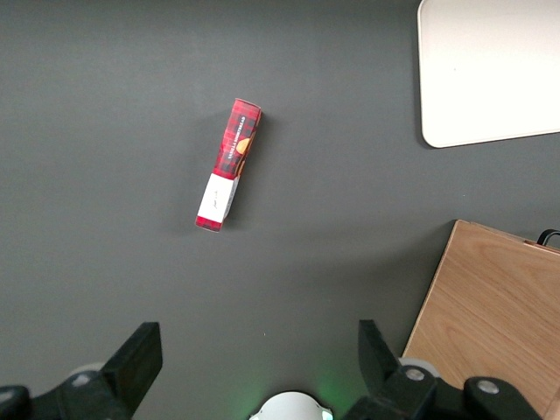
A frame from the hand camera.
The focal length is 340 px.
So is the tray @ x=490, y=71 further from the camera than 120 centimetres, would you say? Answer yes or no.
no
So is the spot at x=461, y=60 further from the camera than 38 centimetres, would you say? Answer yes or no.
yes
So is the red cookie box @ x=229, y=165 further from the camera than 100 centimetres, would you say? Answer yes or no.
no
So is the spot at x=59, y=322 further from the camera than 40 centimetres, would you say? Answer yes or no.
yes
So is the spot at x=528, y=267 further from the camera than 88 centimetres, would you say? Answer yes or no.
no
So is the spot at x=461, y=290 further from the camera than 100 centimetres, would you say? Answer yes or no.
no
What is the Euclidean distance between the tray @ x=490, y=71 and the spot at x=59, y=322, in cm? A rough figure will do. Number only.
97
